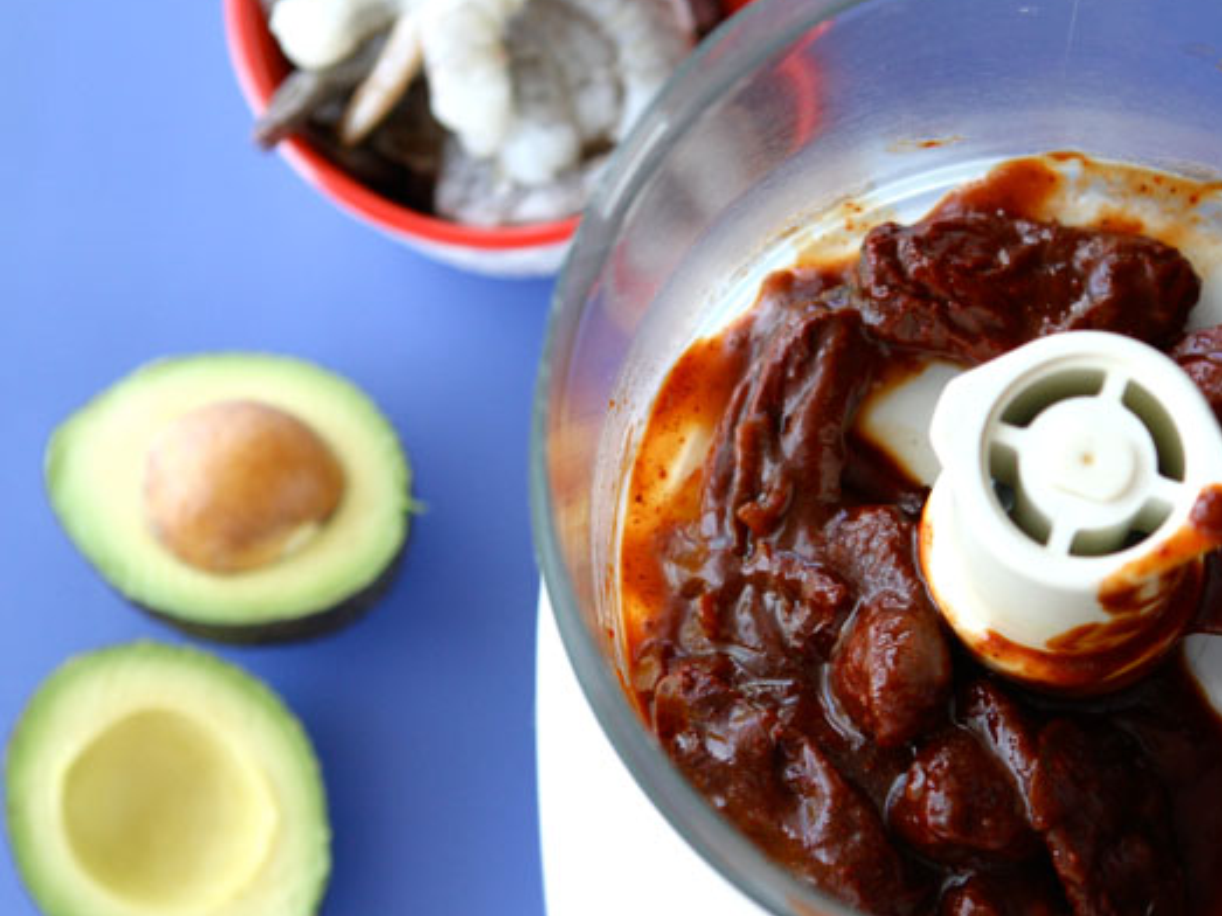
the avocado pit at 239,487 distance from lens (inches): 23.7
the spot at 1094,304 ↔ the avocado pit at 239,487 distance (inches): 8.7
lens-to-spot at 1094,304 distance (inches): 20.1
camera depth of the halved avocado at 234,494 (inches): 23.7
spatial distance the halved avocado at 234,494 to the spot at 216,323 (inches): 3.3
